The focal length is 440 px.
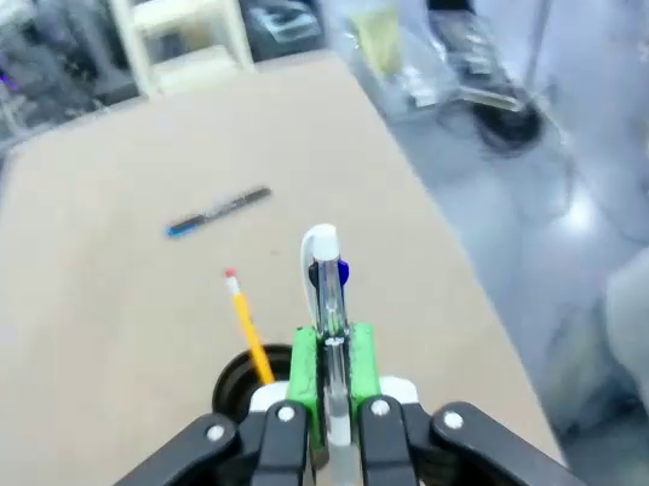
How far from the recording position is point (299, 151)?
55.3cm

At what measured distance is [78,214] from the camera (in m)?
0.52

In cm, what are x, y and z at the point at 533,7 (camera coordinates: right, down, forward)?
(159.4, -182.5, 277.3)

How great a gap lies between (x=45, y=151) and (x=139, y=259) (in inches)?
12.96

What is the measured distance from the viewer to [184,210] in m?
0.51

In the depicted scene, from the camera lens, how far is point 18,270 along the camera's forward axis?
472 mm

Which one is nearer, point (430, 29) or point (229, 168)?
point (229, 168)

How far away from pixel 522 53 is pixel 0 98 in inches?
119.62

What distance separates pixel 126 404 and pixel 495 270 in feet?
4.44

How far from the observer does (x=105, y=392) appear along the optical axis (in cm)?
37.8

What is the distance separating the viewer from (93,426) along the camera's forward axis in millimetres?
357

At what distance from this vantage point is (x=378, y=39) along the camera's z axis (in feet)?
6.71

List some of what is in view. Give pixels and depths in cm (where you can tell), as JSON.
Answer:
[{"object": "silver-white pen", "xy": [325, 291]}, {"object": "holder", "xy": [237, 383], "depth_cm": 30.1}]

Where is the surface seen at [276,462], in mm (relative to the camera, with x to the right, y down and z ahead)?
(-10, 46, 84)

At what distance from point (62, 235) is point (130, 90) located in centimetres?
205.1

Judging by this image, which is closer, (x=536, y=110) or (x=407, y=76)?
(x=536, y=110)

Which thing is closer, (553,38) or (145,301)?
(145,301)

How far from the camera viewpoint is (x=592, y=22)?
8.984 ft
